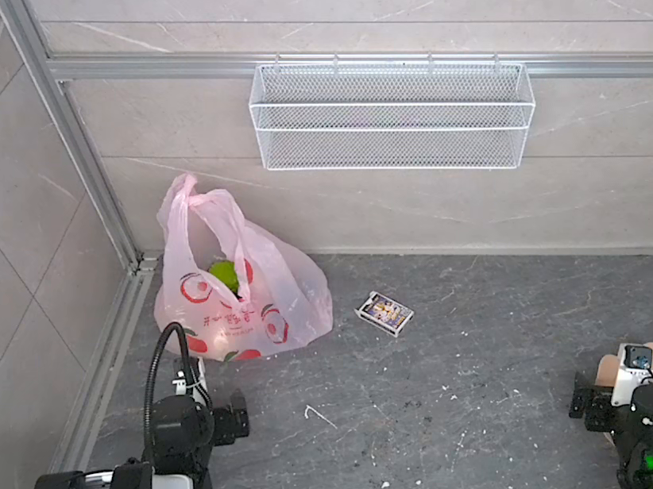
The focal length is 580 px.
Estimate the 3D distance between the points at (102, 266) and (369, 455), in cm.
68.5
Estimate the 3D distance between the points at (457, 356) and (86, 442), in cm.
65.9
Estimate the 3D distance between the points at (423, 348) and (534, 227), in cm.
36.7
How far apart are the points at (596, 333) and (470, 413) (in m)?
0.309
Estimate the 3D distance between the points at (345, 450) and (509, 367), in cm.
33.3
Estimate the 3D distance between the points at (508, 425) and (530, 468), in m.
0.078
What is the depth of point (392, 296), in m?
1.147
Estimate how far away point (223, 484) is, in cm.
91.1
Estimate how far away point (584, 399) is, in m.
0.872
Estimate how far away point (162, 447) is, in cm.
72.5
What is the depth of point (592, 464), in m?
0.933
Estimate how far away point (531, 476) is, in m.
0.924
